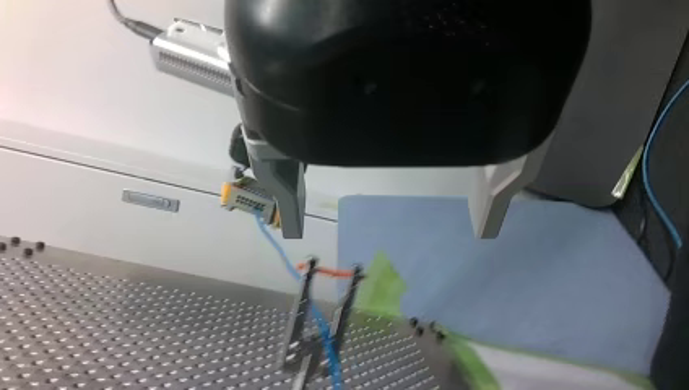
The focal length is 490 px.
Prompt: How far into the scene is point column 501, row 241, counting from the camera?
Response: About 1.060 m

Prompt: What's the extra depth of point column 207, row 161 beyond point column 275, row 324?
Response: About 0.720 m

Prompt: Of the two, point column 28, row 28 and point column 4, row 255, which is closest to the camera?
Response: Point column 4, row 255

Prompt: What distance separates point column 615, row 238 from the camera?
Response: About 1.098 m

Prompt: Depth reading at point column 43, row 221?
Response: About 1.069 m

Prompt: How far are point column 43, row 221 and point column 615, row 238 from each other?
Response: About 1.250 m

